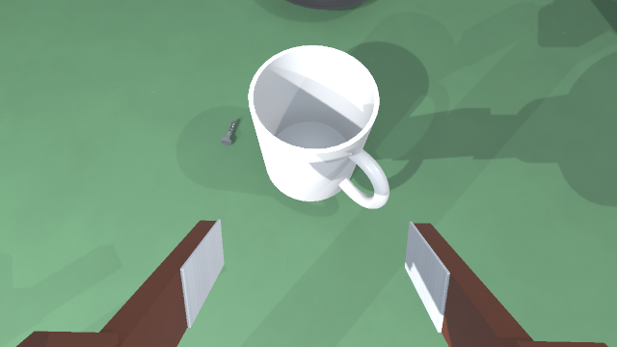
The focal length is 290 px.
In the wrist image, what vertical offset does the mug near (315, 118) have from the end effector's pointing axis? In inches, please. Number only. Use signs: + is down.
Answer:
-1.3
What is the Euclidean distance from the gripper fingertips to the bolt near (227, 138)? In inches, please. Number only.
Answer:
7.3
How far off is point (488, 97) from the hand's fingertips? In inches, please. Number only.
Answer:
11.4
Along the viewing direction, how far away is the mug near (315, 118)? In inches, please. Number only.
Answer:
11.1
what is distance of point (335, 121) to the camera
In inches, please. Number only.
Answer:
10.8
